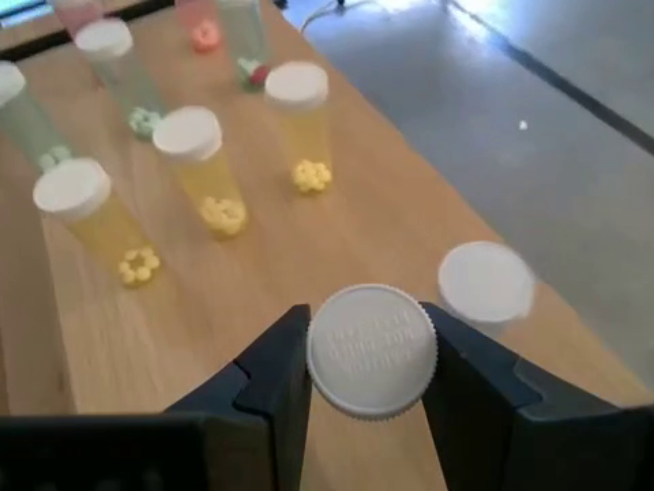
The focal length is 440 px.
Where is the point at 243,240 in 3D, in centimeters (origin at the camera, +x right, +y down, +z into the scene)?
(-4.2, -0.2, 22.0)

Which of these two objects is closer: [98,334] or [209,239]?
[98,334]

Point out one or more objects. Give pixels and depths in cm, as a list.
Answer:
- white cap (372, 314): 8.8 cm

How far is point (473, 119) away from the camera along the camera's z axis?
1.698 metres

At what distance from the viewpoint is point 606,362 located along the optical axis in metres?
0.169

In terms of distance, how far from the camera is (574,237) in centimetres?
135.3

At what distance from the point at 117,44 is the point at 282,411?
0.725 ft

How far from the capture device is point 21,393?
1.105 feet

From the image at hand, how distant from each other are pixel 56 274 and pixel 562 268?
4.474 ft

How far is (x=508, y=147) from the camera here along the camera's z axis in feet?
5.236

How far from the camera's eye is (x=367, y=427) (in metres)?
0.166

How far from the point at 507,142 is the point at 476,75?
0.412m

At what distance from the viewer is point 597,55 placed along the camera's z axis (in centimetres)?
184.9

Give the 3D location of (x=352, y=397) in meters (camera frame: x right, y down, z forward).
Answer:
(0.005, 0.028, 0.081)

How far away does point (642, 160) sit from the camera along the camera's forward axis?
1.503 meters

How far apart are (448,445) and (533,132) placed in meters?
1.773

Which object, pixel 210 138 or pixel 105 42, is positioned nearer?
pixel 210 138

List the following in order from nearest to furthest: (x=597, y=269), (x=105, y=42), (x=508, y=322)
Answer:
(x=508, y=322)
(x=105, y=42)
(x=597, y=269)
